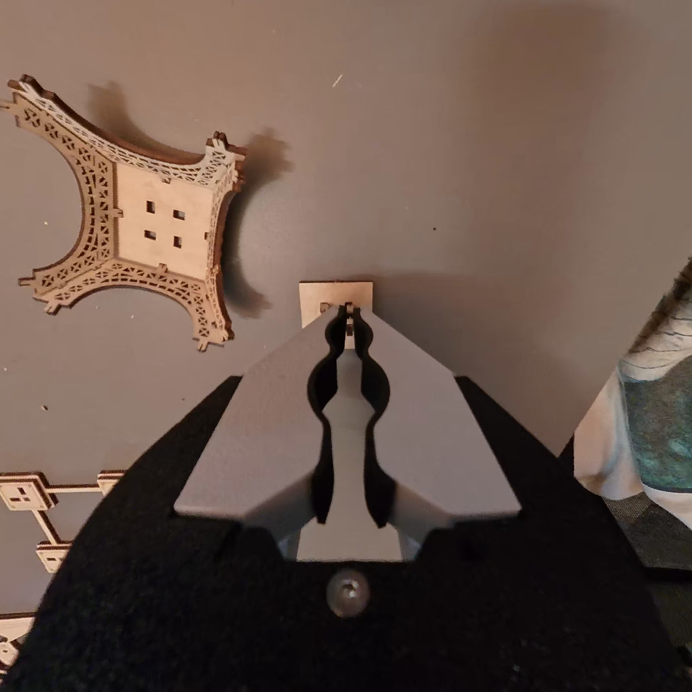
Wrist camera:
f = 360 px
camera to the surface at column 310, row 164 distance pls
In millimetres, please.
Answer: 138 millimetres
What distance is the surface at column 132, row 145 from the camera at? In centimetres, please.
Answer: 12.5 centimetres
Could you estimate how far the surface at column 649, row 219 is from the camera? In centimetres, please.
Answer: 14.4 centimetres
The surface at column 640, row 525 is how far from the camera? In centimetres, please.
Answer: 123.5 centimetres
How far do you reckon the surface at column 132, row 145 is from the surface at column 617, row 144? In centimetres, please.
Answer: 17.6 centimetres
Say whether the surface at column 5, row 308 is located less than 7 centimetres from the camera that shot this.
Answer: No
